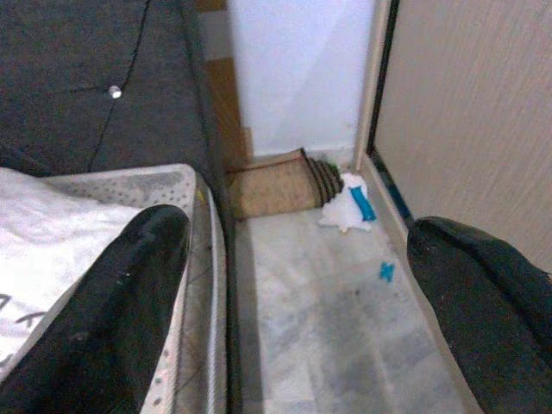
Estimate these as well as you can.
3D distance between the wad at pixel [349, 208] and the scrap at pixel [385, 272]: 26 cm
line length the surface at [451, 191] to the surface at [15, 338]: 75 cm
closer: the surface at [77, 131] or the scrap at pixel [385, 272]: the surface at [77, 131]
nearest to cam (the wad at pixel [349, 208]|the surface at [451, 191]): the surface at [451, 191]
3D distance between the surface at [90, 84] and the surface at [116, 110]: 6 cm
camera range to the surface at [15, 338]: 33 cm
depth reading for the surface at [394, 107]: 97 cm
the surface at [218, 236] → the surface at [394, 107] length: 61 cm
